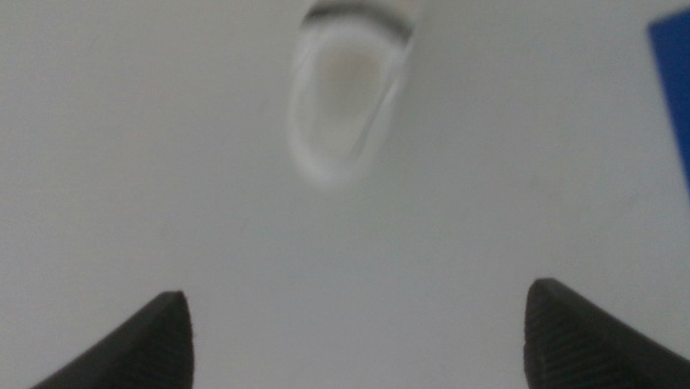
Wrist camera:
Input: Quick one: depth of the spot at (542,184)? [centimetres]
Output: ~25.3 cm
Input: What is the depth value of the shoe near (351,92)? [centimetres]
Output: ~24.8 cm
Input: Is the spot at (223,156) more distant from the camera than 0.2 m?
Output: yes
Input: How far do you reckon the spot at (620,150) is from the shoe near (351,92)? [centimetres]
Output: ~12.5 cm
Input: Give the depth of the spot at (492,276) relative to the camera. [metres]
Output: ~0.260 m
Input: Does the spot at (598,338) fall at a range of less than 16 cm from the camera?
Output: yes
